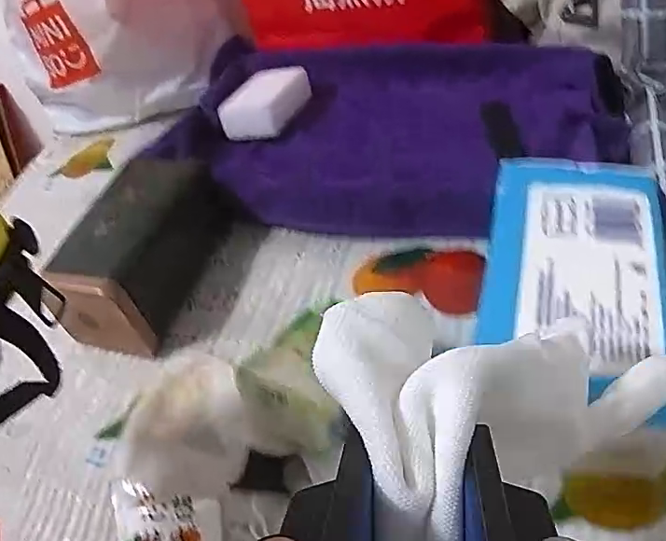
[INFO] camera-to-point column 440, row 282 distance: 335 millimetres
[INFO] camera range to point column 297, row 388: 246 millimetres
[INFO] point column 41, row 442 depth (from camera): 318 millimetres
[INFO] point column 502, row 340 z distance from camera: 228 millimetres
[INFO] point column 632, row 219-point column 300, row 160 closer to camera: point column 632, row 219
[INFO] point column 482, row 11 camera depth: 458 millimetres
[INFO] estimated 3D distance, point column 632, row 219 to point column 41, row 442: 363 millimetres
